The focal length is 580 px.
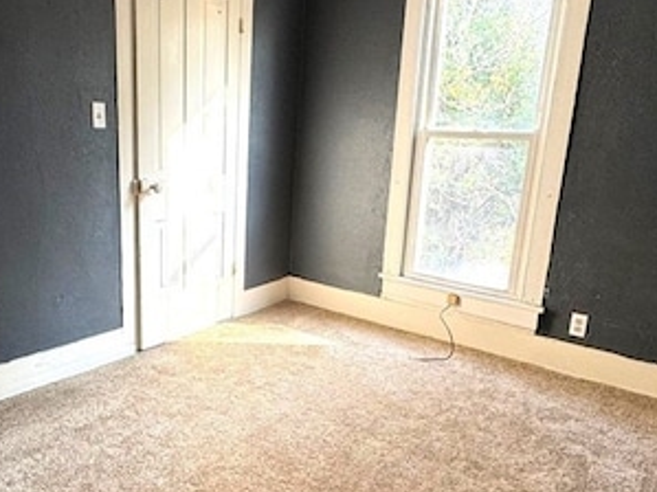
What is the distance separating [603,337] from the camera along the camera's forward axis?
122 inches

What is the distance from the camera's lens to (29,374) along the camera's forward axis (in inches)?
97.3

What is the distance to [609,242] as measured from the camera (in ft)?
9.96

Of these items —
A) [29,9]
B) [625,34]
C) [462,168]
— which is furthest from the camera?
[462,168]

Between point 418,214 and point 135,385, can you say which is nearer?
point 135,385

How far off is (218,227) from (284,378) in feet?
3.59

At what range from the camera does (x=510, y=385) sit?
299cm

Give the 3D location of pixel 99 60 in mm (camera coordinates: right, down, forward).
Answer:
(-1068, -853, 2585)

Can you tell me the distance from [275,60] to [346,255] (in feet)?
4.37

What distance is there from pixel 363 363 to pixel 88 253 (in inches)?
60.2

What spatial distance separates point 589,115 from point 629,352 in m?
1.16

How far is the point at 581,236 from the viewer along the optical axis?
10.2 feet

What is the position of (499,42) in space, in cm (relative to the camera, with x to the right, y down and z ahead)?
(87, -106, 328)

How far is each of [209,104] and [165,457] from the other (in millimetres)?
1981

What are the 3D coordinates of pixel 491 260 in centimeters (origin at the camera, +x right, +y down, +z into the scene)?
(87, 9, 340)

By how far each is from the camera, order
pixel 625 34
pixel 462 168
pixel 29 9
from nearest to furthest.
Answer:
pixel 29 9, pixel 625 34, pixel 462 168

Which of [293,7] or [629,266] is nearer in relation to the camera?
[629,266]

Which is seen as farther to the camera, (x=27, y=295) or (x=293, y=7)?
(x=293, y=7)

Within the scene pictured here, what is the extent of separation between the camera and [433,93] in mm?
3495

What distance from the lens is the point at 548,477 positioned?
7.22ft

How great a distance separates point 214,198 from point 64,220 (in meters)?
1.02

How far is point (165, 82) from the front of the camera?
2.94 metres

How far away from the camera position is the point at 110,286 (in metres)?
2.81
